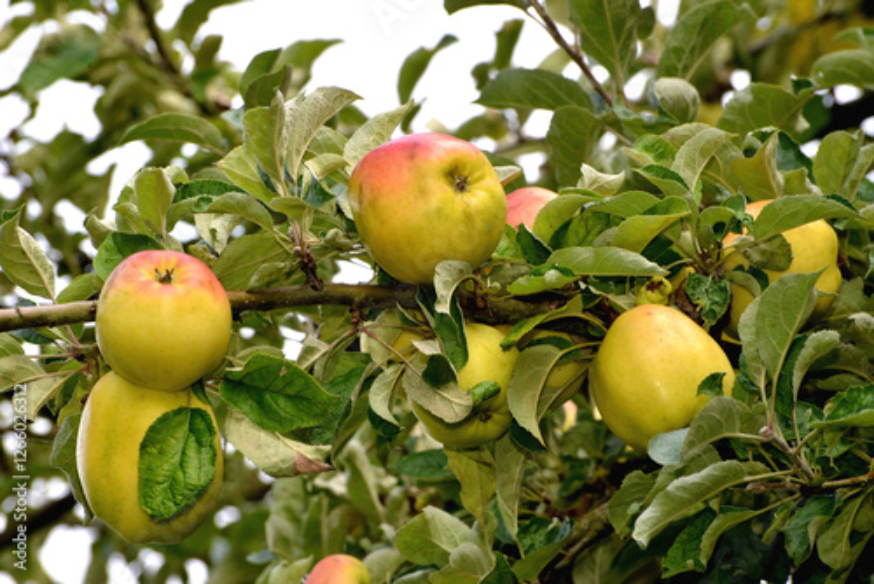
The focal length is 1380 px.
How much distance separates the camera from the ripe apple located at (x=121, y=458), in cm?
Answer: roughly 67.3 centimeters
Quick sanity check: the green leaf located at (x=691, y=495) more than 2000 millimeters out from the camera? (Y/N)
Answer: N
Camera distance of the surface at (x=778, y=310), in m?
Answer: roughly 0.666 meters
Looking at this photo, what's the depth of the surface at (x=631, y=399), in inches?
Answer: roughly 27.1 inches
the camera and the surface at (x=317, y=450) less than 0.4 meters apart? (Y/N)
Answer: N
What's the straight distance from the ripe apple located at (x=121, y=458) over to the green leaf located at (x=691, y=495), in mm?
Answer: roughly 275 millimeters
